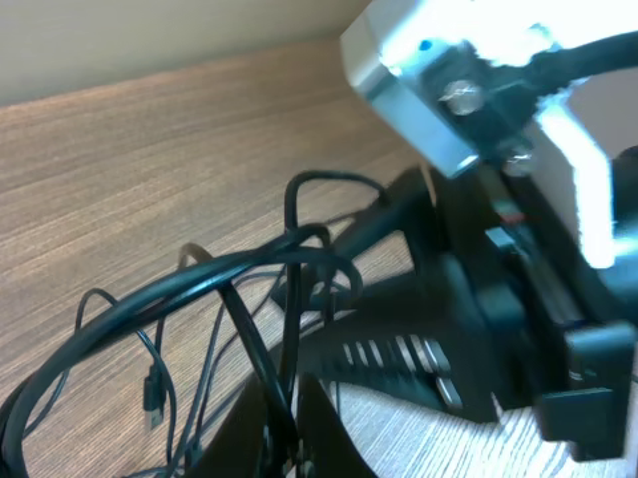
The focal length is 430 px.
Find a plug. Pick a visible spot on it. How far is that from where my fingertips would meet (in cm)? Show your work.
Where the fingertips would meet: pixel (283, 392), depth ≈ 9.5 cm
Plug: pixel (152, 384), depth ≈ 33.1 cm
Ahead = object depth - fingertip depth = 33.1 - 9.5 = 23.6 cm
Right of the fingertips ≈ -10.3 cm
Down from the fingertips ≈ 7.7 cm
Straight-line distance = √(ahead² + right² + down²) = √(23.6² + (-10.3)² + 7.7²) = 26.9 cm
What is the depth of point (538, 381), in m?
0.120
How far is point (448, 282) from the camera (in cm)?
11.9
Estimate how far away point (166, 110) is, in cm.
50.6
